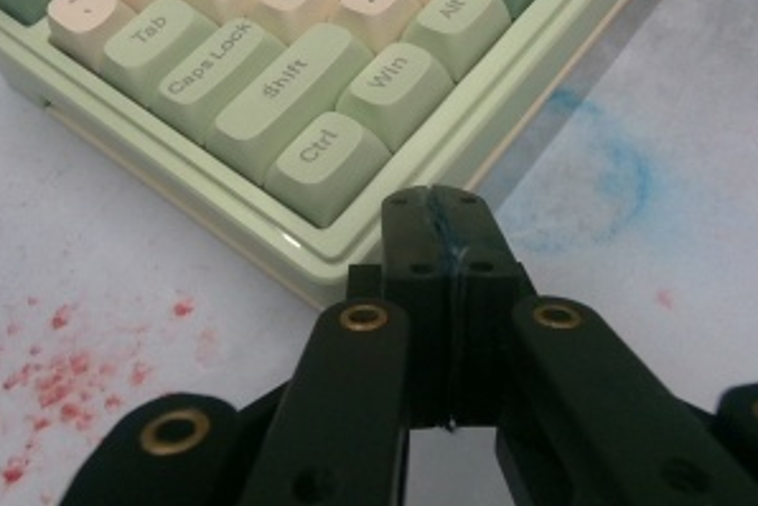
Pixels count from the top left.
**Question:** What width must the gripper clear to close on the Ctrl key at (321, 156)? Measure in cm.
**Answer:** 2.3 centimetres

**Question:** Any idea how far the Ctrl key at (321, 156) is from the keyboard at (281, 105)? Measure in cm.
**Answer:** 1.6 centimetres

